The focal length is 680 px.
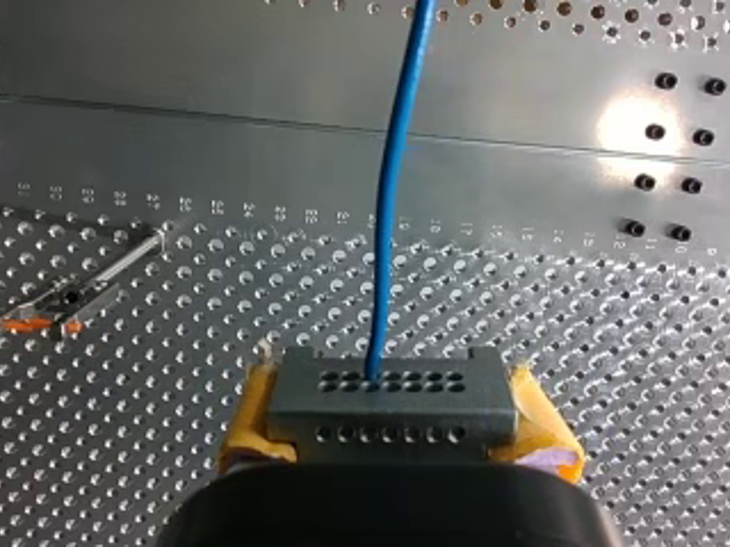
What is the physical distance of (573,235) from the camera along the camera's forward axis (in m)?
0.441

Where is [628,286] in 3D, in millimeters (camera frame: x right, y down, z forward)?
(174, 8, 450)

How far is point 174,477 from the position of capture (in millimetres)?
494

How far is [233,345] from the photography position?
0.467 metres

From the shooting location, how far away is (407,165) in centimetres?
43.0

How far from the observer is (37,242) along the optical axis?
0.448 meters

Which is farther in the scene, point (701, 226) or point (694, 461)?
point (694, 461)

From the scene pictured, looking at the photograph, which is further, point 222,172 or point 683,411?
point 683,411

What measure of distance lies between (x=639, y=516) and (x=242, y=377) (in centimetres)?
30.7

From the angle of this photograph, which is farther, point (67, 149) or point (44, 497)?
point (44, 497)

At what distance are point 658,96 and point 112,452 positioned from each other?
432 mm

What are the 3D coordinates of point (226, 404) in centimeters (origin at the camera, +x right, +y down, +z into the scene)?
(-9.6, 9.2, 47.9)

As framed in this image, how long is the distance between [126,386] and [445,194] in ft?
0.830

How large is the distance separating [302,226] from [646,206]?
0.220 metres

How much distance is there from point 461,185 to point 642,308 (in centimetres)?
14.9

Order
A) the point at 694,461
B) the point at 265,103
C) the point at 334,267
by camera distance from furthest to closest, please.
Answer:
the point at 694,461 → the point at 334,267 → the point at 265,103

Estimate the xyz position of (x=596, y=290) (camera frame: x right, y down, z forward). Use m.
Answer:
(0.154, 0.011, 0.452)

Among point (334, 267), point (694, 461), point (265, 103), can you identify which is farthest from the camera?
point (694, 461)

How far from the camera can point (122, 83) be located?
1.376 ft

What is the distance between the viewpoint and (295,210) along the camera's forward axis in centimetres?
43.9

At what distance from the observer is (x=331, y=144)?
427 mm

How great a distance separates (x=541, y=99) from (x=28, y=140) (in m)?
0.314

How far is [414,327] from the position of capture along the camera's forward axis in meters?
0.460
